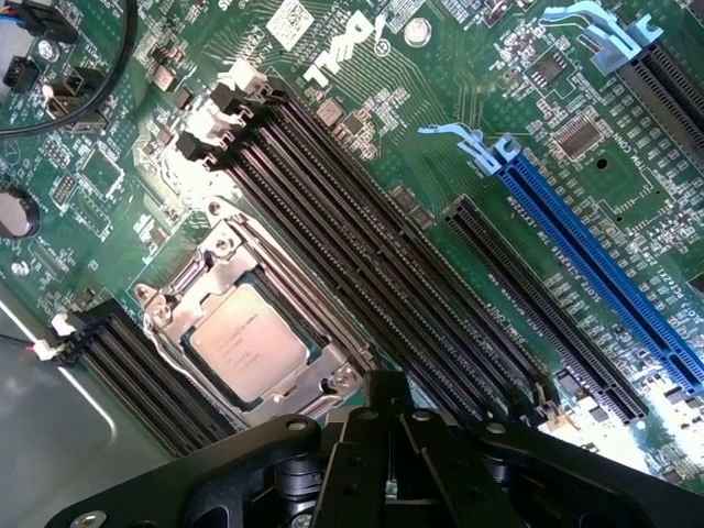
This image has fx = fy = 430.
Between pixel x=436, y=201 and pixel x=140, y=176, the one that comes first in depth is pixel x=436, y=201.
The camera sees pixel x=184, y=314 at a depth of 18.0 centimeters.
Taking depth into account, pixel x=618, y=449 and pixel x=117, y=81 are 22.1 centimeters apart.
From the camera's viewpoint, the farther of pixel x=618, y=449 and pixel x=409, y=44 is pixel x=618, y=449.
The 3D distance between pixel x=409, y=44 and pixel x=184, y=314 comes to 13.3 centimeters.
